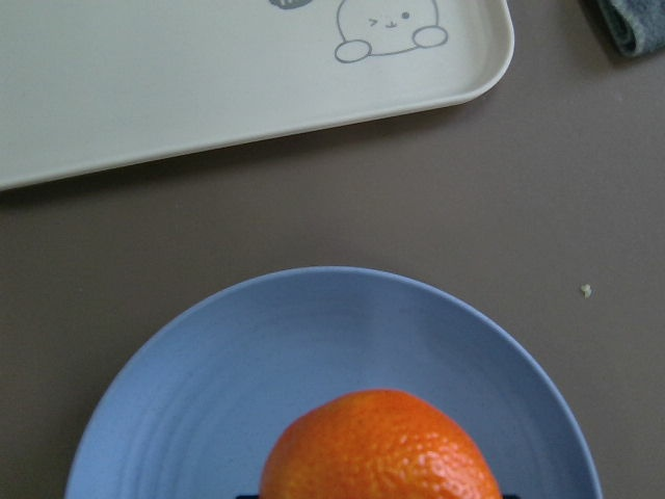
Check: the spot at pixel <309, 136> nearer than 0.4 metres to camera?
yes
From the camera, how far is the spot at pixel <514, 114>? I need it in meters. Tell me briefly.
0.249 metres or so.
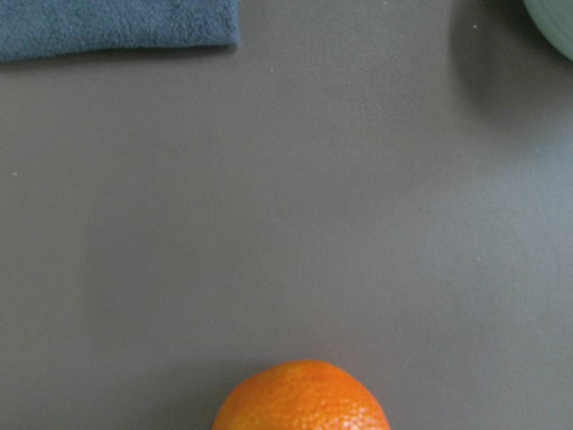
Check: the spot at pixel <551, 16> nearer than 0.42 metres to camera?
yes
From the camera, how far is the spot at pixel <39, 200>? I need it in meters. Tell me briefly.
0.192 metres or so.
